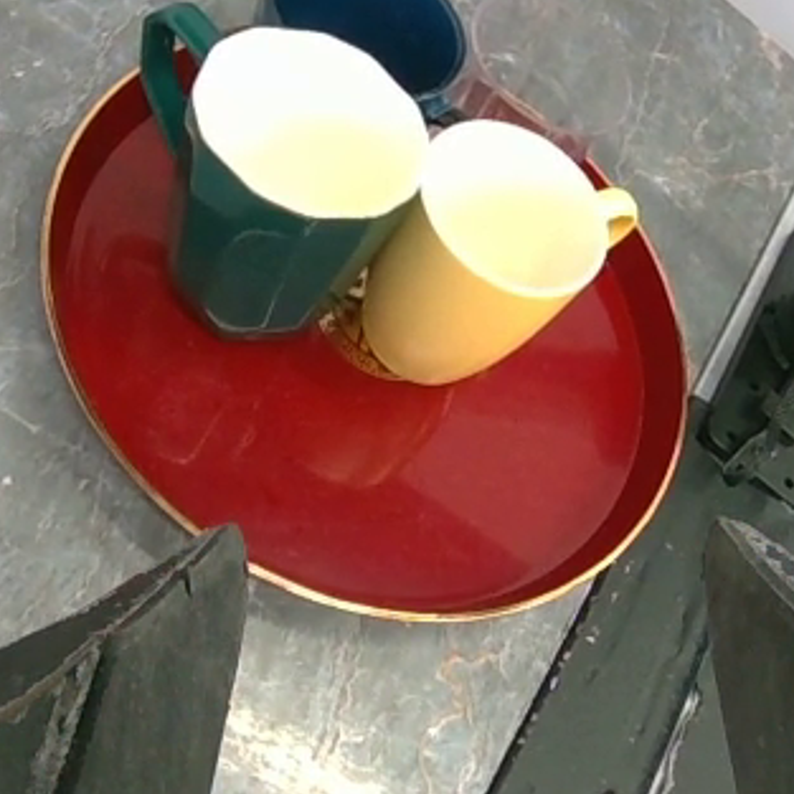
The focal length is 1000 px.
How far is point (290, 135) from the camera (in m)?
0.338
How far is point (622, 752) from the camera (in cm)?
42.5
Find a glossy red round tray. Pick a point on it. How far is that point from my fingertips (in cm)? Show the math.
Where the fingertips would meet: pixel (475, 546), depth ≈ 14.9 cm
Glossy red round tray: pixel (475, 495), depth ≈ 44.4 cm
Ahead = object depth - fingertip depth = 44.4 - 14.9 = 29.5 cm
Right of the fingertips ≈ -0.3 cm
Down from the fingertips ≈ 1.4 cm
Straight-line distance = √(ahead² + right² + down²) = √(29.5² + (-0.3)² + 1.4²) = 29.5 cm
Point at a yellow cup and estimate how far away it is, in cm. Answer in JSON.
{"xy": [508, 229], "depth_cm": 37.9}
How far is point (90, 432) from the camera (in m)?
0.383
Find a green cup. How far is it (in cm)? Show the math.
Pixel: (295, 138)
Edge pixels: (273, 28), (316, 317)
Apparent size = √((316 - 273)² + (317 - 28)²) = 292 px
Physical size ≈ 10.7 cm
Distance from the camera = focal length × physical size / apparent size = 1000 × 10.7 / 292 = 36.6 cm
